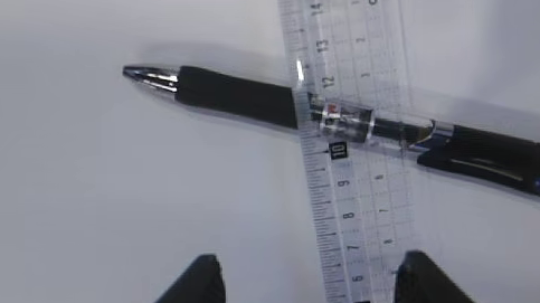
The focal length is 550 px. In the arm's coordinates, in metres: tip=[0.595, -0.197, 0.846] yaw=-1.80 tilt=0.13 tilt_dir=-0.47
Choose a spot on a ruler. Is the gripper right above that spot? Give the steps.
Ruler: pixel (337, 21)
Where the gripper would land: (299, 186)
Gap right in the image ~ 0.011 m
Gap up in the image ~ 0.049 m
Image right, in the arm's axes = (cos(yaw), sin(yaw)) = (cos(-1.80), sin(-1.80)) = (-0.227, -0.974)
Image up, in the arm's axes = (-sin(yaw), cos(yaw)) = (0.974, -0.227)
Move = gap right * image right + gap up * image up = 0.011 * (-0.227, -0.974) + 0.049 * (0.974, -0.227) = (0.045, -0.022) m
Target = tip + move = (0.595, -0.197) + (0.045, -0.022) = (0.640, -0.219) m
Distance to move = sqrt(0.045**2 + (-0.022)**2) = 0.050 m
Lined up (within 0.02 m)? 0.050 >= 0.02, so no
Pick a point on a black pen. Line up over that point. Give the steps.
Black pen: pixel (538, 169)
Where the gripper would land: (299, 186)
Gap right in the image ~ 0.070 m
Gap up in the image ~ 0.007 m
Image right, in the arm's axes = (cos(yaw), sin(yaw)) = (cos(-1.80), sin(-1.80)) = (-0.227, -0.974)
Image up, in the arm's axes = (-sin(yaw), cos(yaw)) = (0.974, -0.227)
Move = gap right * image right + gap up * image up = 0.070 * (-0.227, -0.974) + 0.007 * (0.974, -0.227) = (-0.009, -0.070) m
Target = tip + move = (0.595, -0.197) + (-0.009, -0.070) = (0.586, -0.267) m
Distance to move = sqrt((-0.009)**2 + (-0.070)**2) = 0.071 m
Lined up to begin with (within 0.02 m)? 0.071 >= 0.02, so no
